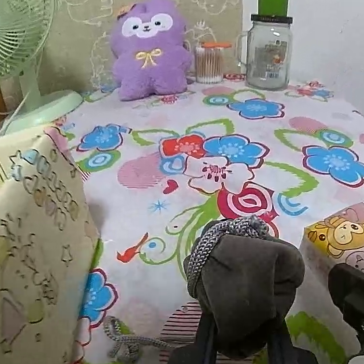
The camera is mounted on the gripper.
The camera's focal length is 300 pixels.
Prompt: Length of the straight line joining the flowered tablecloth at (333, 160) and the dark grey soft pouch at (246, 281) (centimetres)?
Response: 24.7 cm

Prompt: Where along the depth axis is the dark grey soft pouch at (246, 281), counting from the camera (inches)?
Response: 3.9 in

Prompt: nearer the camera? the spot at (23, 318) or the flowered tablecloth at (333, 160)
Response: the spot at (23, 318)

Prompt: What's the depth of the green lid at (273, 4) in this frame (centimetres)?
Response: 43.2 cm

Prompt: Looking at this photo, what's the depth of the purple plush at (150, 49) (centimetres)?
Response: 48.7 cm

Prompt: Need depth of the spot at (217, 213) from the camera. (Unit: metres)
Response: 0.235 m

